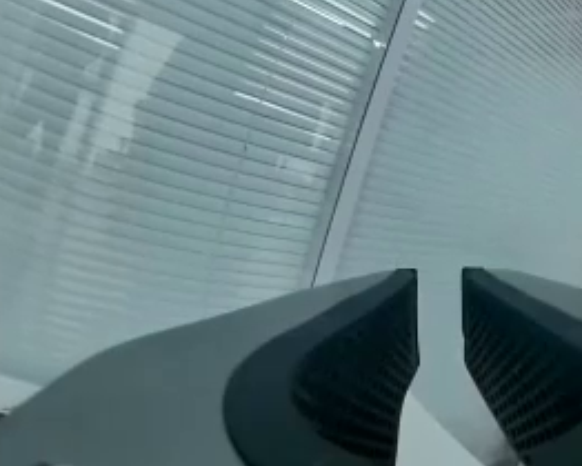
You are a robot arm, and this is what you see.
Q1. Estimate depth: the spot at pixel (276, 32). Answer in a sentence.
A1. It's 46.2 cm away.

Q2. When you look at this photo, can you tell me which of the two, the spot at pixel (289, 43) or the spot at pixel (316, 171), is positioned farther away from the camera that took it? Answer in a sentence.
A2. I'd go with the spot at pixel (316, 171).

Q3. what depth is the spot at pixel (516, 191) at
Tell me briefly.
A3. 70.7 cm, roughly.

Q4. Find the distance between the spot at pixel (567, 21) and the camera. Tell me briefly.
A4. Depth: 56.2 cm.

